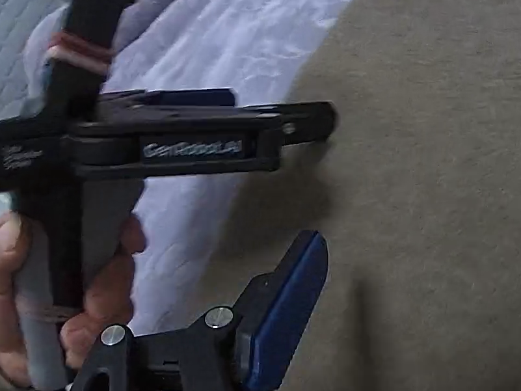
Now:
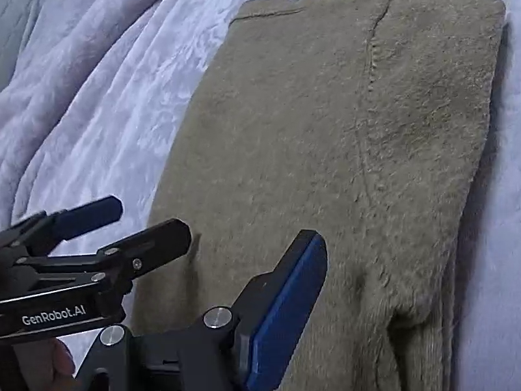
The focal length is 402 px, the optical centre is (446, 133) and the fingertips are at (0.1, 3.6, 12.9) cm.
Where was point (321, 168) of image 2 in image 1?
[485, 225]
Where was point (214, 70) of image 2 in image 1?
[336, 37]
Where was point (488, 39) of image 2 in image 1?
out of view
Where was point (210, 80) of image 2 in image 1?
[330, 50]
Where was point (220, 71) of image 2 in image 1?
[344, 40]
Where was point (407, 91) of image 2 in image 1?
out of view
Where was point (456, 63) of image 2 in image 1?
out of view
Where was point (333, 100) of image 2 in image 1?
[509, 132]
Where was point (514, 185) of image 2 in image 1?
out of view
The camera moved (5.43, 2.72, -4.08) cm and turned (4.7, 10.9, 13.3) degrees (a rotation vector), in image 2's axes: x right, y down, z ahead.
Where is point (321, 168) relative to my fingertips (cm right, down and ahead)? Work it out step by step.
Same point in image 1: (485, 225)
Lens distortion: small
Corrected for the turn = (485, 225) rotated by (-4.7, -10.9, -13.3) degrees = (433, 257)
Disparity in x = 433 - 321 = 112 px
Pixels from centre = 433 - 446 = -13 px
Depth = (focal length * move right - pixels from centre * move ahead) / disparity = (402 * 5.43 - (-13) * (-4.08)) / 112 = (2182.86 - 53.04) / 112 = 2129.82 / 112 = 19.0 cm
Right of the camera: about -6.1 cm
Down from the camera: about 1.7 cm
Offset = (right, down, depth) - fingertips = (-6.1, 1.7, 19.0) - (0.1, 3.6, 12.9) = (-6.2, -1.9, 6.1) cm
If I closed now, would that point be between the fingertips? no
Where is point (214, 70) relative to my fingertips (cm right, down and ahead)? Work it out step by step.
Same point in image 1: (336, 37)
Lens distortion: too large to triangulate
Depth: about 25.9 cm
Right of the camera: about -17.1 cm
Down from the camera: about -4.6 cm
Offset = (right, down, depth) - fingertips = (-17.1, -4.6, 25.9) - (0.1, 3.6, 12.9) = (-17.2, -8.2, 13.0) cm
If I closed now, would that point be between the fingertips? no
